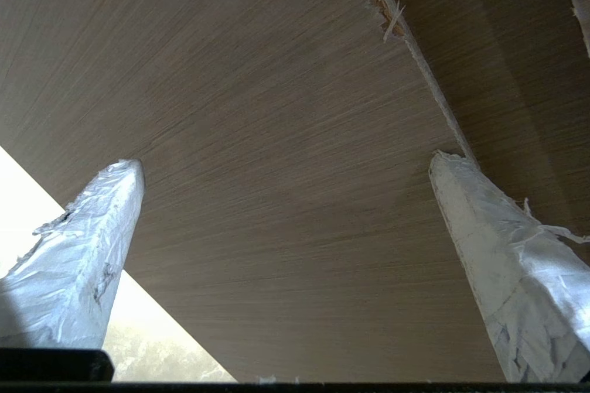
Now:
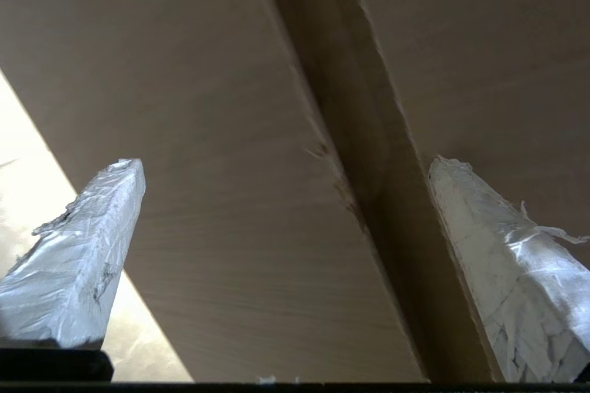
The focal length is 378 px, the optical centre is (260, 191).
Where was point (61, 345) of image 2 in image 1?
on the gripper
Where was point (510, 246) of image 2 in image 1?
on the gripper
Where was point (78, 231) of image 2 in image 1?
on the gripper
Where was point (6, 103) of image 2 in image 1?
out of view
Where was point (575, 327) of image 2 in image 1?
on the gripper
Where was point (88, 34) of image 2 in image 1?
out of view
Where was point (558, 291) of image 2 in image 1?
on the gripper
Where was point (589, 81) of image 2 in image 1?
out of view
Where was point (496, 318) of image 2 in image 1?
on the gripper
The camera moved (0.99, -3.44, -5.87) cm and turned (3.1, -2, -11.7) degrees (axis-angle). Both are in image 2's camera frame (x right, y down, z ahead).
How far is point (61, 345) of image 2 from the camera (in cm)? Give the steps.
In image 1: it moves with the camera, so can't triangulate
Depth by eye ≈ 6.4 cm
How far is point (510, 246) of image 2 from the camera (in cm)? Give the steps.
In image 1: it moves with the camera, so can't triangulate
Depth by eye ≈ 7.9 cm
